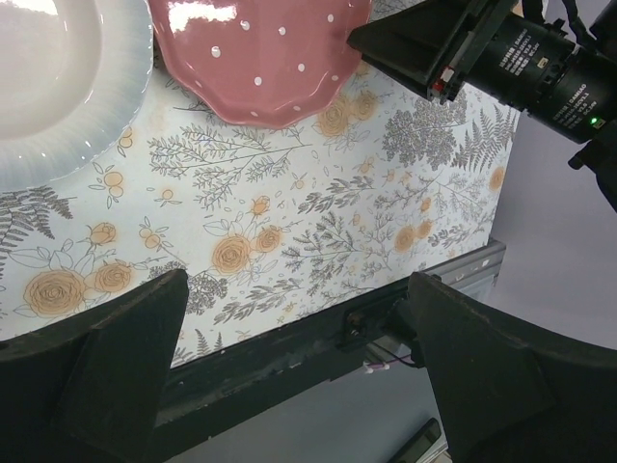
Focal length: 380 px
So if I just push forward from here, do I pass within 0.016 m of the pink plate @ x=268, y=63? Reply YES or NO. NO.
How far ahead of the fingertips, along the gripper's axis, is the pink plate @ x=268, y=63? 0.225 m from the fingertips.
